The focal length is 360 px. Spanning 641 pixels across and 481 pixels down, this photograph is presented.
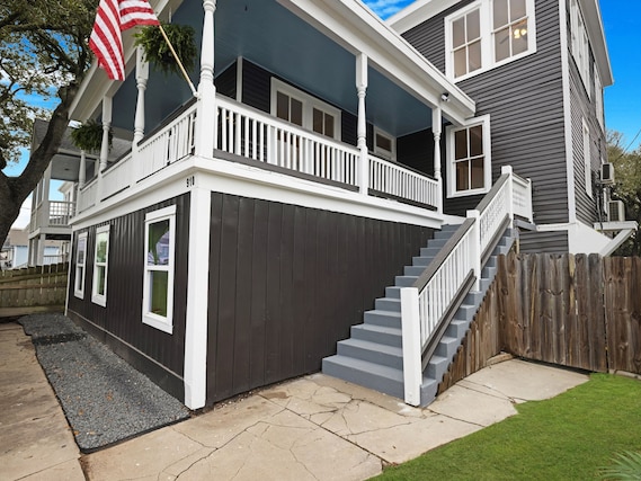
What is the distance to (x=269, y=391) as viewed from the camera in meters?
4.00

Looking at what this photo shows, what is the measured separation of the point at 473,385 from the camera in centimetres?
406

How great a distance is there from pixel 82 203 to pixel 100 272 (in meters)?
2.67

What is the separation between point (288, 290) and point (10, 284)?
882 centimetres

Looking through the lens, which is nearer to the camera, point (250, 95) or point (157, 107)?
point (250, 95)

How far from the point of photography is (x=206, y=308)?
3568mm

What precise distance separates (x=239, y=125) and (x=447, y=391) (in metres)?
3.75

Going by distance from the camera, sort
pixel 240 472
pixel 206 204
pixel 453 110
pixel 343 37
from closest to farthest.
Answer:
pixel 240 472
pixel 206 204
pixel 343 37
pixel 453 110

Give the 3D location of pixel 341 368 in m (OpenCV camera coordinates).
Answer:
(0.27, 1.60, 4.43)

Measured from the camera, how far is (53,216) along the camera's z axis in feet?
45.5

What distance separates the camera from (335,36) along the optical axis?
512cm

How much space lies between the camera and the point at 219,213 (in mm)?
3749

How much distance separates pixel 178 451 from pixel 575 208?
8007 mm

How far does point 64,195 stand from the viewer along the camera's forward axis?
2445 cm

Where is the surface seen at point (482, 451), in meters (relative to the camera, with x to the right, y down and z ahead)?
(1.20, 1.56, 2.62)

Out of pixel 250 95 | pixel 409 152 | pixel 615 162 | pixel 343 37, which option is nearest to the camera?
pixel 343 37

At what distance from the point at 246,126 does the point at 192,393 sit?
2.87 m

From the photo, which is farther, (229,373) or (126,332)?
(126,332)

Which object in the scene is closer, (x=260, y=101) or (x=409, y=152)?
(x=260, y=101)

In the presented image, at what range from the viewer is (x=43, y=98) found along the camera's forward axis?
14.3 m

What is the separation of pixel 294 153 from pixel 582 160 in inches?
290

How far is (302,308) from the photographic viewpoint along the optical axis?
4479 mm

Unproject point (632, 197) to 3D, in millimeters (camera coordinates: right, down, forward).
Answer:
(15389, -2110, 17374)
